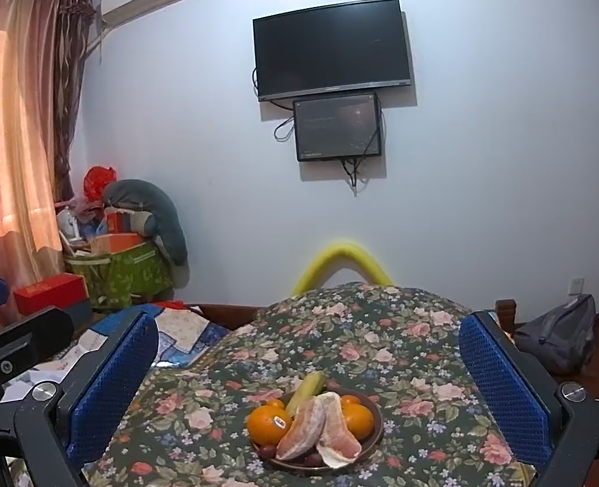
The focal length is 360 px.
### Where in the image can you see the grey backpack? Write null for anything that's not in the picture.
(560,334)

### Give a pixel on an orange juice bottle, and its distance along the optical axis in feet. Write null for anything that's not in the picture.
null

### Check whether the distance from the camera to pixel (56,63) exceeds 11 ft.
no

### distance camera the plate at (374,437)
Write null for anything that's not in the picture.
1.5 ft

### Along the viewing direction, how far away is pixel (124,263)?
5.5 ft

